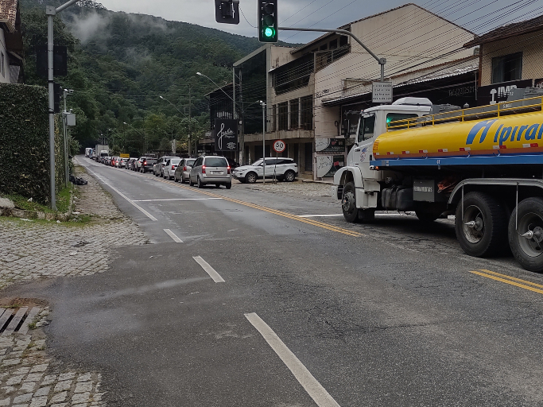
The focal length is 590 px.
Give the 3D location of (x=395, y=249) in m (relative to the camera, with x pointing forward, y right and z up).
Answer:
(10.10, 2.15, -0.79)

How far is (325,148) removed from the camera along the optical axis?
41.9 m

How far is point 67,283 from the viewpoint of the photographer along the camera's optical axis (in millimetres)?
8061

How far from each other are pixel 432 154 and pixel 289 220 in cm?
525

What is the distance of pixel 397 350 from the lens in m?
4.82

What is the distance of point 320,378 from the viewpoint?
4291 mm

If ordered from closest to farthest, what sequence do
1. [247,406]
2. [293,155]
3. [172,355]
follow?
[247,406] < [172,355] < [293,155]

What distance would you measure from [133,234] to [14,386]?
338 inches

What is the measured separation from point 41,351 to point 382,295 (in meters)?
3.62

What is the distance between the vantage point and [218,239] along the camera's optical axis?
1169 centimetres

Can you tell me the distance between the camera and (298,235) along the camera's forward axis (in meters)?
12.0

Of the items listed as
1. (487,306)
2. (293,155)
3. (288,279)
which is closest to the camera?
(487,306)

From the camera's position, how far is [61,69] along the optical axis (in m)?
16.2

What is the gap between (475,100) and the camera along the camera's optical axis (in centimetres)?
2443

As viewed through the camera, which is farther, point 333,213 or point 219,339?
point 333,213

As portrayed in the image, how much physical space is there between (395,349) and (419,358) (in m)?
0.26

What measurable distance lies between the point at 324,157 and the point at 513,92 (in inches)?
1323

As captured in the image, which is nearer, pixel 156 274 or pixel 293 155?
pixel 156 274

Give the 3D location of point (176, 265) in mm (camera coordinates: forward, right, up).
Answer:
(9033, -1443, -948)

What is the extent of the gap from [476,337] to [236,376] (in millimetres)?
2182

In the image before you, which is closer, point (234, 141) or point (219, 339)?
point (219, 339)

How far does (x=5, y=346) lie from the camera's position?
17.5 ft

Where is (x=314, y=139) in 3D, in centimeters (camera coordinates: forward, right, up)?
(4283, 315, 467)
